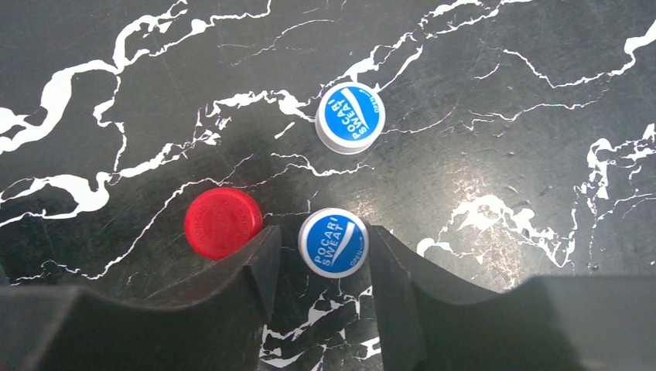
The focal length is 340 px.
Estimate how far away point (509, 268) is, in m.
0.164
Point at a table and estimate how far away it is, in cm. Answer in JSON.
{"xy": [503, 93], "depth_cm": 16.9}
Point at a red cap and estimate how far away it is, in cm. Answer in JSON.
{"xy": [223, 222], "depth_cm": 13.9}
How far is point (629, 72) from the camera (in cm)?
17.7
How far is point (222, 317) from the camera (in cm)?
7.4
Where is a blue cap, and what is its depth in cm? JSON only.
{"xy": [333, 242], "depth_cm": 13.9}
